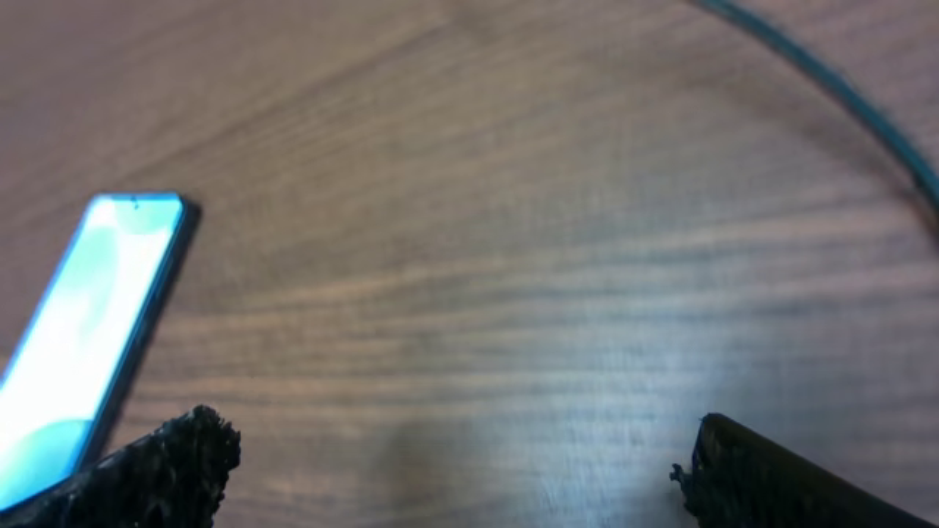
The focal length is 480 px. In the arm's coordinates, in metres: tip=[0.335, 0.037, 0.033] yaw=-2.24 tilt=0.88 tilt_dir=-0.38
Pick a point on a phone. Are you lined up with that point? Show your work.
Phone: pixel (74, 364)
Going straight down, the gripper lands at: (519, 444)
Offset right in the image ≈ -0.194 m
Offset up in the image ≈ 0.033 m
Image right, in the arm's axes = (cos(yaw), sin(yaw)) = (cos(-2.24), sin(-2.24)) = (-0.620, -0.784)
Image up, in the arm's axes = (-sin(yaw), cos(yaw)) = (0.784, -0.620)
Move = offset right × image right + offset up × image up = -0.194 × (-0.620, -0.784) + 0.033 × (0.784, -0.620) = (0.146, 0.132) m
Target = tip + move = (0.335, 0.037) + (0.146, 0.132) = (0.481, 0.169) m
Distance to move = √(0.146² + 0.132²) = 0.197 m
Lined up (within 0.02 m)? 0.197 ≥ 0.02, so no
